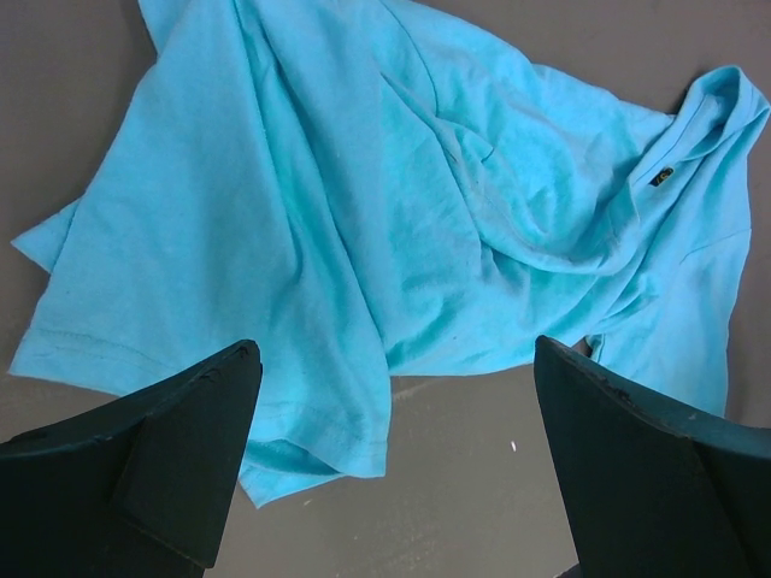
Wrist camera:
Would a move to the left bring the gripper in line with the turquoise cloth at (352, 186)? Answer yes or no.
yes
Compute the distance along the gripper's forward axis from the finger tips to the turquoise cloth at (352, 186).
7.8cm
